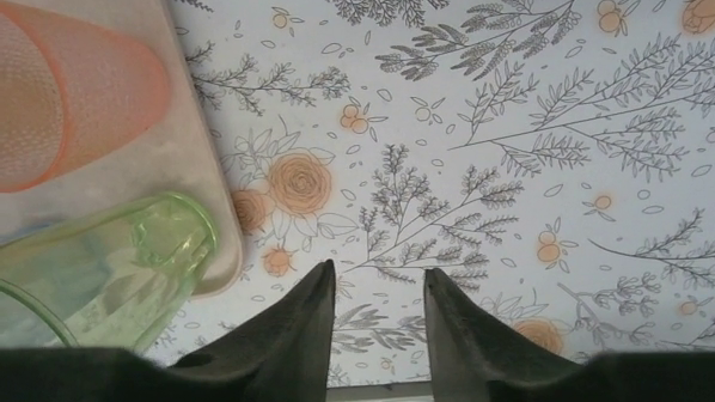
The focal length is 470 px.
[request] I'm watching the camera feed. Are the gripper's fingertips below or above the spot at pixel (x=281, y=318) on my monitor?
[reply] above
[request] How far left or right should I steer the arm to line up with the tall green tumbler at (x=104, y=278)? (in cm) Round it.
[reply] left 12 centimetres
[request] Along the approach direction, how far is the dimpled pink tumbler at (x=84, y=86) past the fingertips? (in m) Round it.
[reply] 0.08 metres
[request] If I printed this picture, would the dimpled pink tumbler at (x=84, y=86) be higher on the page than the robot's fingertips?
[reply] yes
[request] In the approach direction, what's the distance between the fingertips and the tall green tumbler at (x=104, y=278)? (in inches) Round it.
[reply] 1 inch
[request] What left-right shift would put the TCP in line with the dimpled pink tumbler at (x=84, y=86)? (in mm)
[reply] left 123 millimetres
